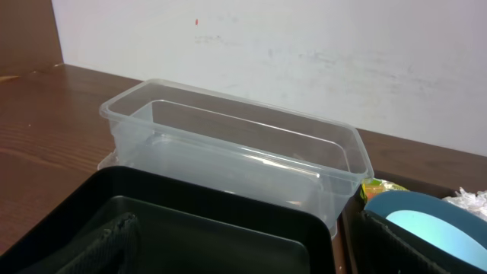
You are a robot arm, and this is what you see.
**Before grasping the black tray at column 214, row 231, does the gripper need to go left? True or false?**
true

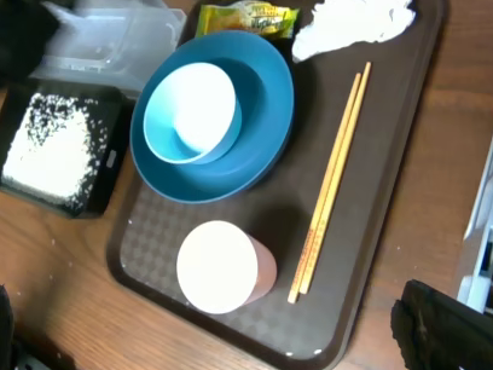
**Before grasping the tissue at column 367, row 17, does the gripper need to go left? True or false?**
false

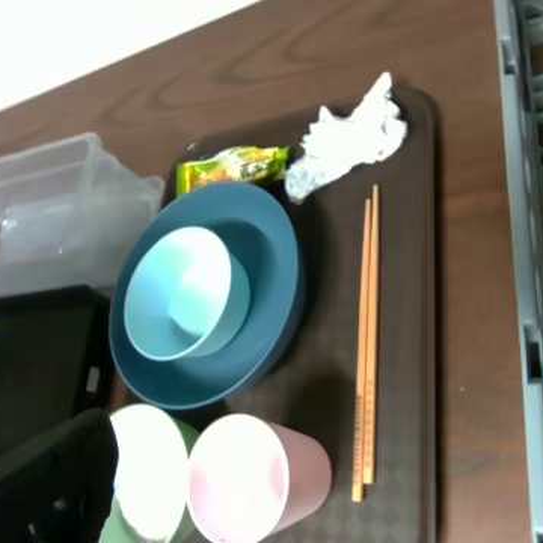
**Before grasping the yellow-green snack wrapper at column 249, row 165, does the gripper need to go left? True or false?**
true

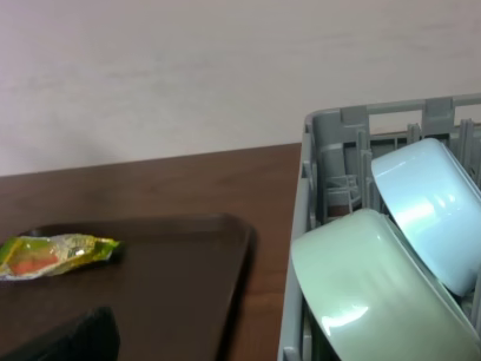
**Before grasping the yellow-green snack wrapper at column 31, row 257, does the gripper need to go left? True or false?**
true

